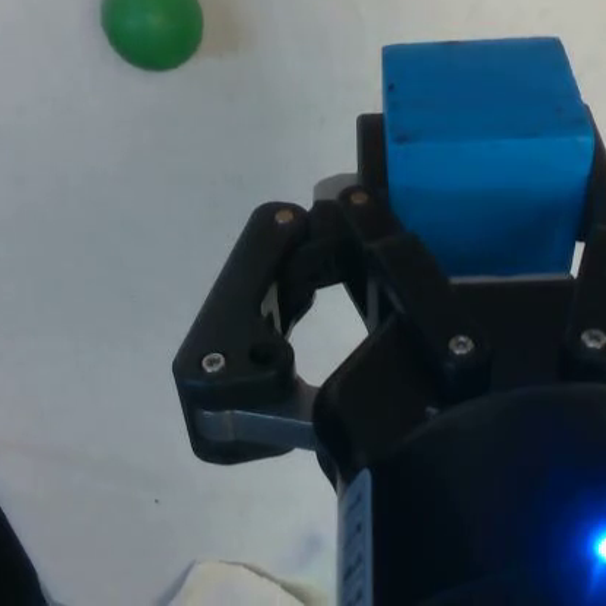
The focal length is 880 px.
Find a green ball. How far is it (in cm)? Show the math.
Pixel: (152, 15)
Endpoints: (101, 18), (202, 18)
Size in the image = 202 - 101 = 101 px
Physical size ≈ 4.2 cm
Distance from the camera = focal length · physical size / size in the image = 880 · 4.2 / 101 = 36.6 cm
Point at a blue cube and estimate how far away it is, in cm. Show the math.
Pixel: (489, 139)
Endpoints: (388, 162), (592, 153)
Size in the image = √((592 - 388)² + (162 - 153)²) = 204 px
Physical size ≈ 4.1 cm
Distance from the camera = focal length · physical size / size in the image = 880 · 4.1 / 204 = 17.7 cm
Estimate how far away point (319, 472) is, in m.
0.661
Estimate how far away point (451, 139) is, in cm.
18.0
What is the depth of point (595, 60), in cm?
43.8
